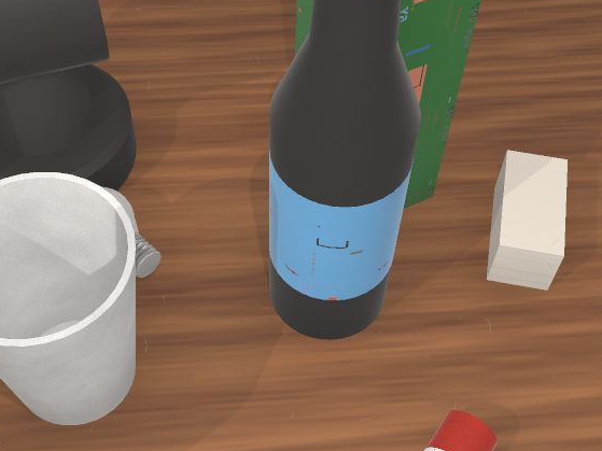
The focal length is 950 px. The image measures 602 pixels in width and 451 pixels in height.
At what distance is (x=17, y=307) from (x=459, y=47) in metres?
0.23

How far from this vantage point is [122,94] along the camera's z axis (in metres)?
0.52

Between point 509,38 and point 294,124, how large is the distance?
0.28 meters

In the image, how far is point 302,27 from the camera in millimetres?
493

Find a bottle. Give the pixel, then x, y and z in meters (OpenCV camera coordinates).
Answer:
(344, 129), at (0.016, -0.035, 0.348)

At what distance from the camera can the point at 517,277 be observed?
1.601 feet

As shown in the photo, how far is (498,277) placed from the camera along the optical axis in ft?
1.61

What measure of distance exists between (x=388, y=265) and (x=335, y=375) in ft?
0.21

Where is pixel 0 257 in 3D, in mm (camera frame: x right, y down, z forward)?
(-132, 14, 415)

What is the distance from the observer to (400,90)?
35.0cm

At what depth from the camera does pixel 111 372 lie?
41.2 centimetres

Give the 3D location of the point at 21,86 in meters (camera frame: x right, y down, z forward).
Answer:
(-0.132, -0.065, 0.446)

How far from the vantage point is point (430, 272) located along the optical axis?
1.630ft

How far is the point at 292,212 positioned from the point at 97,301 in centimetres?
12.0

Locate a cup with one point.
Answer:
(41, 286)

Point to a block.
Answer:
(528, 221)

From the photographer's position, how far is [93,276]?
44.0 cm
